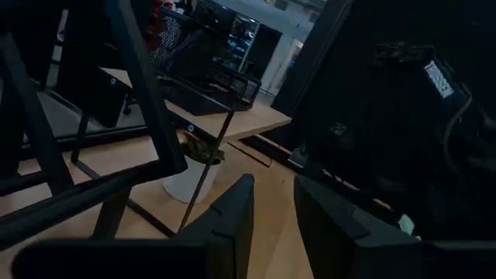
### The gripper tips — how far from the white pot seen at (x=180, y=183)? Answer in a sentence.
From the fingertips, the distance to the white pot seen at (x=180, y=183) comes to 31 centimetres.

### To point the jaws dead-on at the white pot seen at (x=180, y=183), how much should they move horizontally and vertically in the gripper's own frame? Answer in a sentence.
Aligning the claw with the white pot seen at (x=180, y=183) in gripper coordinates takes 12 centimetres to the left and 14 centimetres down.

